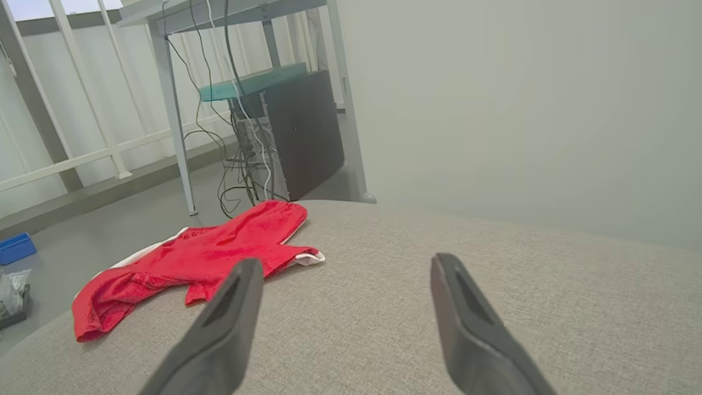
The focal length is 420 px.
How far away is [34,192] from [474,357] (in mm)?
2487

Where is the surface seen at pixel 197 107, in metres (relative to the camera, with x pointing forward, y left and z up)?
(2.581, 0.937, 0.548)

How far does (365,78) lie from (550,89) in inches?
13.94

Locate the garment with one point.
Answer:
(196, 261)

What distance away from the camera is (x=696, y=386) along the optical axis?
0.220m

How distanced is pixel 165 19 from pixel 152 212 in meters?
0.939

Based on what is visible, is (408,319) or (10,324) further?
(10,324)

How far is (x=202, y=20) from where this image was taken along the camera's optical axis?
1.233 metres

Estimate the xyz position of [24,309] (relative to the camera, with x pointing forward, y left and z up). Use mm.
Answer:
(1210, 995, -340)

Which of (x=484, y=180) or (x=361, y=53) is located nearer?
(x=484, y=180)

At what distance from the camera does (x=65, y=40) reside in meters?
2.021

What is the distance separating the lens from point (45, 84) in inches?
78.48

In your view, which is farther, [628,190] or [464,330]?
[628,190]

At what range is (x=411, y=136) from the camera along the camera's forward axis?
2.753 ft

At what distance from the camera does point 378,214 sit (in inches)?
21.55

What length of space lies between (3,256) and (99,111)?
907 mm

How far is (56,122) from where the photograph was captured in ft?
6.679

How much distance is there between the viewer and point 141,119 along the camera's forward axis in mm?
2387
